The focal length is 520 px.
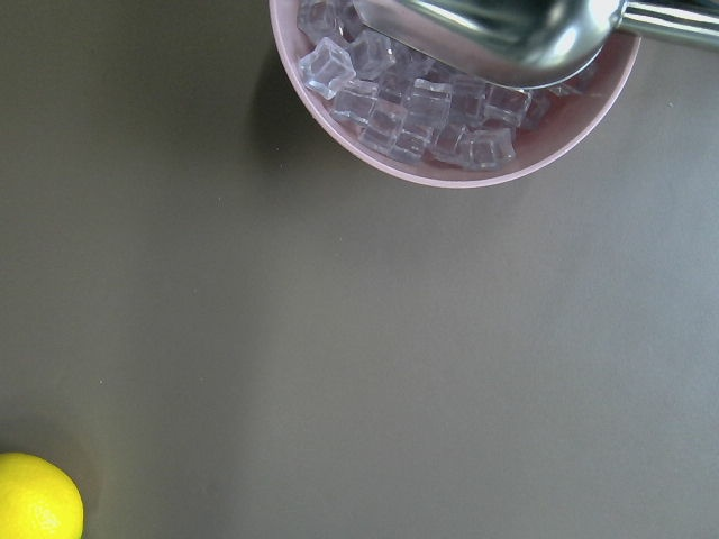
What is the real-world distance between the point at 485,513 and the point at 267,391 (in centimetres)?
19.3

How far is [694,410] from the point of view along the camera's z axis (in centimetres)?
40.2

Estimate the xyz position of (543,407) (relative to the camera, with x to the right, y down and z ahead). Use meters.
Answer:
(0.138, 0.106, 0.394)

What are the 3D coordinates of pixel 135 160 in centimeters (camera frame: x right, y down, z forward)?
(-15.6, -7.5, 35.9)

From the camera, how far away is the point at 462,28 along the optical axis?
0.268 m

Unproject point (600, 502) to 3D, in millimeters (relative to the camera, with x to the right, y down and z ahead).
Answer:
(187, 183, 405)

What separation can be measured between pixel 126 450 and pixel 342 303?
190 mm

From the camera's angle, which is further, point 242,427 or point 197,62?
point 242,427

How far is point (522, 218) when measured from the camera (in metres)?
0.380

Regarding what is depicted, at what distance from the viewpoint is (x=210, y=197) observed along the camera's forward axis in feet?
1.197

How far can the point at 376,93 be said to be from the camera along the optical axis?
31.4cm

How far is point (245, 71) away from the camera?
0.358 metres

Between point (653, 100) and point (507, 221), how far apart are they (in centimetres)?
13.8

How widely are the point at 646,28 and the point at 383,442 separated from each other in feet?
1.015

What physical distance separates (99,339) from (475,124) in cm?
29.6

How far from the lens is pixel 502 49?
0.269 metres

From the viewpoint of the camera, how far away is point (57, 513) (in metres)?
0.339

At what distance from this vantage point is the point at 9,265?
0.361m

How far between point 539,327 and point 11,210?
385 mm

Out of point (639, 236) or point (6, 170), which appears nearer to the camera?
point (6, 170)
